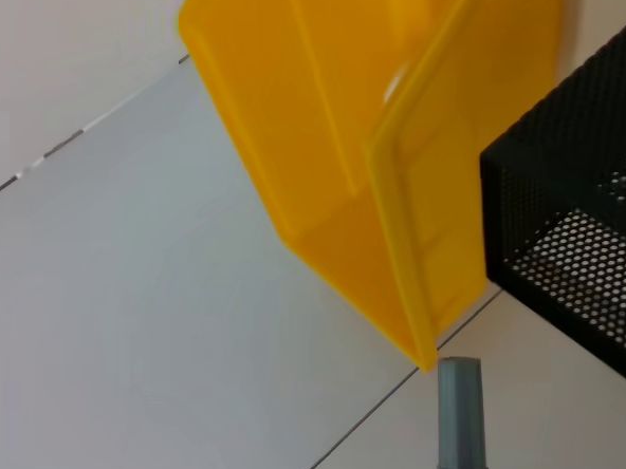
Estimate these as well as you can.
For this image, determine the depth of pixel (493, 288). [meters] Reply in plain English.

About 0.441 metres from the camera.

What's the distance from my viewpoint to the holder located at (568, 241) in meters? Reply in plain English.

0.239 metres.

How far back from the lens is pixel (7, 343) in meters? Reply in plain English.

I'd estimate 0.505 metres.

